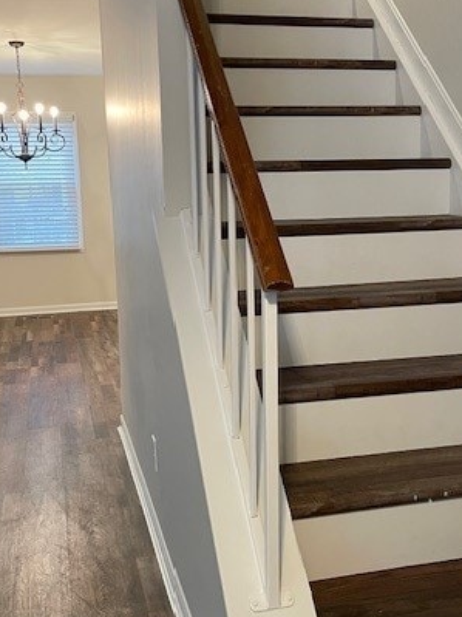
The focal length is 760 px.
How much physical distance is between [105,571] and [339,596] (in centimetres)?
123

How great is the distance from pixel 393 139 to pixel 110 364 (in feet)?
11.4

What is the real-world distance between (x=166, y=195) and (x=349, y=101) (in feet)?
3.63

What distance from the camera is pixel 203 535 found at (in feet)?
6.27

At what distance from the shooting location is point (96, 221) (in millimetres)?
8123

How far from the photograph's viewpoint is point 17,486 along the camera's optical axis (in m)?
3.55

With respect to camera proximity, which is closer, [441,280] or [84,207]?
[441,280]

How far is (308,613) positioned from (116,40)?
2550mm

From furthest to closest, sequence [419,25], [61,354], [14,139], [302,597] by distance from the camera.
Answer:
1. [14,139]
2. [61,354]
3. [419,25]
4. [302,597]

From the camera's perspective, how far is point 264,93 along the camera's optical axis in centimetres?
293

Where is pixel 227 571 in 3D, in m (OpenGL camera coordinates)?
(-0.01, -0.57, -1.65)

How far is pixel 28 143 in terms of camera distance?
306 inches

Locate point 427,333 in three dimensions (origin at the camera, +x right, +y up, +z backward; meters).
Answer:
(0.59, -0.07, -2.27)

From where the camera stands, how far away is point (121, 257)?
371 centimetres

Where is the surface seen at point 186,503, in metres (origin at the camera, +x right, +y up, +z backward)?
(-0.13, -0.55, -2.17)

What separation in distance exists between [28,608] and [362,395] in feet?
4.48

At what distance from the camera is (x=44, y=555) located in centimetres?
288

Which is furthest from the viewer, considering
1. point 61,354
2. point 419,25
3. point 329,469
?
point 61,354

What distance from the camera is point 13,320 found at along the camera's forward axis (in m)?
7.79

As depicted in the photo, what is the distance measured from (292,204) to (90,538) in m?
1.53

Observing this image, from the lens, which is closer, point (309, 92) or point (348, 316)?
point (348, 316)

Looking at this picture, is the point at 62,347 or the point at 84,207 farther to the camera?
the point at 84,207

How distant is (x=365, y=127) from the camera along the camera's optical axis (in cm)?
287
